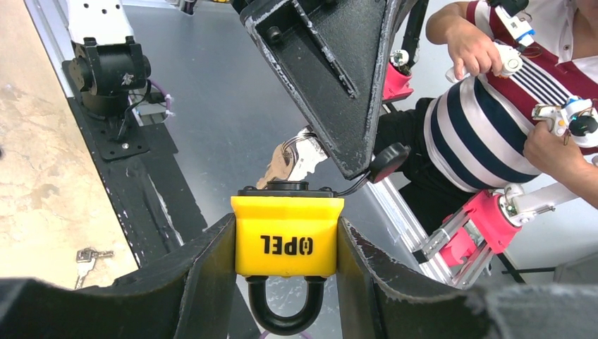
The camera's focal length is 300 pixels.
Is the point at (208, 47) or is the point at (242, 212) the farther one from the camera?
The point at (208, 47) sits farther back.
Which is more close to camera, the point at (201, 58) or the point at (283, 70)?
The point at (283, 70), it seems.
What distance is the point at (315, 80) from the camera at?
14 cm.
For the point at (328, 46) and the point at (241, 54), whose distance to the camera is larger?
The point at (241, 54) lies farther out.
